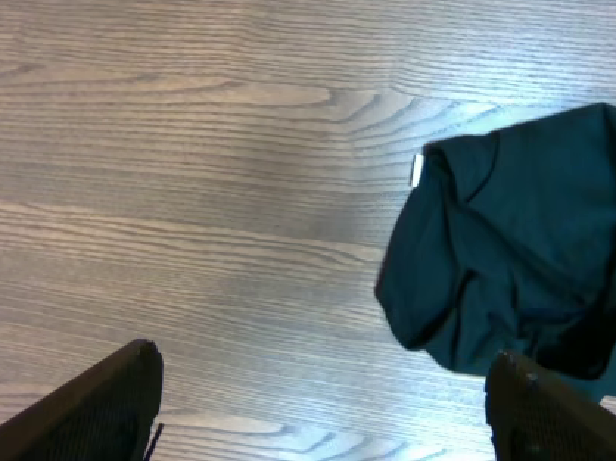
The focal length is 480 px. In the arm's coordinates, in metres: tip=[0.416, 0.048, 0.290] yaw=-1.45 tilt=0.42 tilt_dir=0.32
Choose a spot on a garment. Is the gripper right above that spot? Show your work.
Garment: pixel (593, 252)
Where the gripper would land: (358, 224)
Error right in the picture ~ 0.177 m
Error up in the picture ~ -0.017 m
Picture right, in the arm's axes = (cos(yaw), sin(yaw)) = (cos(-1.45), sin(-1.45)) = (0.121, -0.993)
Picture up, in the arm's axes = (-sin(yaw), cos(yaw)) = (0.993, 0.121)
Move = error right * picture right + error up * picture up = 0.177 * (0.121, -0.993) + (-0.017) * (0.993, 0.121) = (0.005, -0.178) m
Goal = tip + move = (0.416, 0.048) + (0.005, -0.178) = (0.421, -0.130) m
Distance to move = sqrt(0.005**2 + (-0.178)**2) = 0.178 m
Lined up (within 0.02 m)? 0.178 >= 0.02, so no
